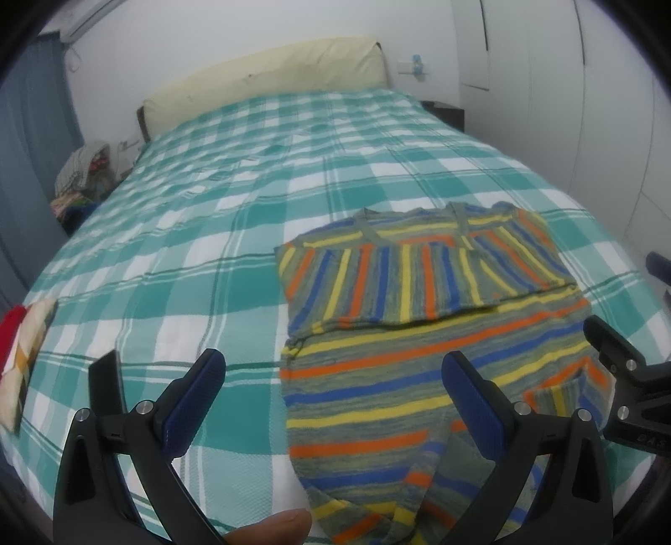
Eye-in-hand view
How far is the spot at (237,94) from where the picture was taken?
46.9 inches
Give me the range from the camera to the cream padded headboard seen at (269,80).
46.2 inches
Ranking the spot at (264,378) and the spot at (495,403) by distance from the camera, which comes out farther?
the spot at (264,378)
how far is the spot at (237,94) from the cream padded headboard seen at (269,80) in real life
8.3 inches
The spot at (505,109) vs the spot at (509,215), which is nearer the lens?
the spot at (509,215)
